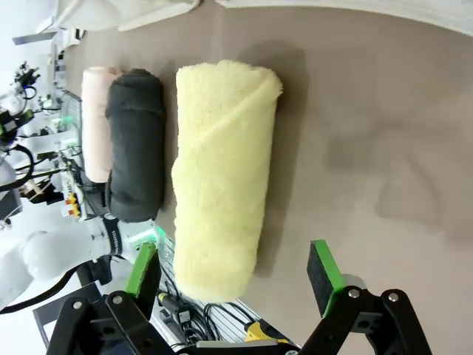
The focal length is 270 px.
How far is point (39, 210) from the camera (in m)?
3.168
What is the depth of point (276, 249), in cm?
24.6
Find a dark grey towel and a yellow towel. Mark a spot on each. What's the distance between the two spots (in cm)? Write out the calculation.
Dark grey towel: pixel (135, 107), depth ~ 29.6 cm
Yellow towel: pixel (227, 97), depth ~ 17.1 cm
Difference across the image ~ 11.9 cm
Depth difference = 29.6 - 17.1 = 12.5 cm
Distance = sqrt(difference across the image**2 + depth difference**2) = sqrt(11.9**2 + 12.5**2) = 17.3 cm
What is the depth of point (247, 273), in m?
0.239
